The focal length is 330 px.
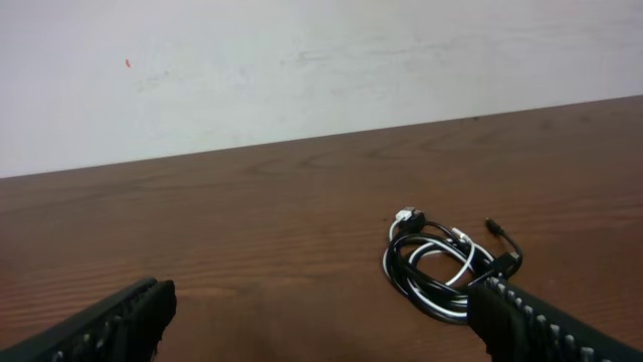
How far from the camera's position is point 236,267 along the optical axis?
343 millimetres

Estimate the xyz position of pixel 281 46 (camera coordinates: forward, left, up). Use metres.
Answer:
(0.542, 0.070, 0.225)

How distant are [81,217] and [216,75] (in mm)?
294

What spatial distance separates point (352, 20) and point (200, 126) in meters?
0.320

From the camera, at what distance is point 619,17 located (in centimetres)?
60.0

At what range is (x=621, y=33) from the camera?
0.614 meters

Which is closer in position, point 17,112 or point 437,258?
point 437,258

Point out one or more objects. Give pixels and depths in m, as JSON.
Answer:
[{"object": "pale wall", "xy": [300, 60], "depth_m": 0.557}]

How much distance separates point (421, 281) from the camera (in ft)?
0.944

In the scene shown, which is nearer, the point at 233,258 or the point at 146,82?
the point at 233,258

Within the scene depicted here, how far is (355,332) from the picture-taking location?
0.887 ft

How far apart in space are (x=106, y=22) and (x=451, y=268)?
0.589m

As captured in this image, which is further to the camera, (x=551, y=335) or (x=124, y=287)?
(x=124, y=287)

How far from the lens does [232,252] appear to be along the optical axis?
0.364 m

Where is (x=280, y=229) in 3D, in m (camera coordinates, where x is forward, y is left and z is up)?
(0.393, 0.052, -0.058)

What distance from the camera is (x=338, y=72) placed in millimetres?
574

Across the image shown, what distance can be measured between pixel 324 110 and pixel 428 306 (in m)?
0.415

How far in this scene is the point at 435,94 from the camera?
61.7cm
